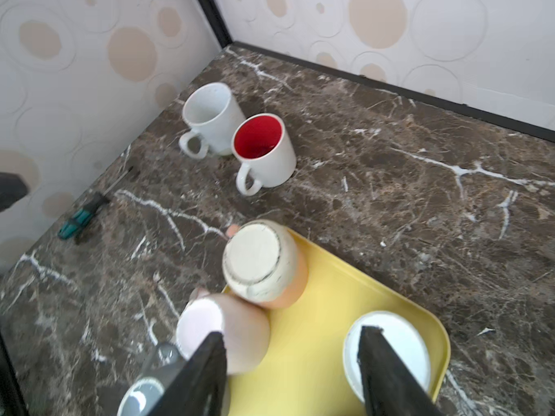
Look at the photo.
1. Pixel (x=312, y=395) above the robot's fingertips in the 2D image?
no
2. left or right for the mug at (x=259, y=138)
left
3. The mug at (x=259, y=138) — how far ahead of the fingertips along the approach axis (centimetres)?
approx. 38.3 cm
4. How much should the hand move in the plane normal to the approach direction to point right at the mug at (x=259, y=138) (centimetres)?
left 5.1 cm, down 5.3 cm
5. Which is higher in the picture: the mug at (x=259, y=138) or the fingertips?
the mug at (x=259, y=138)
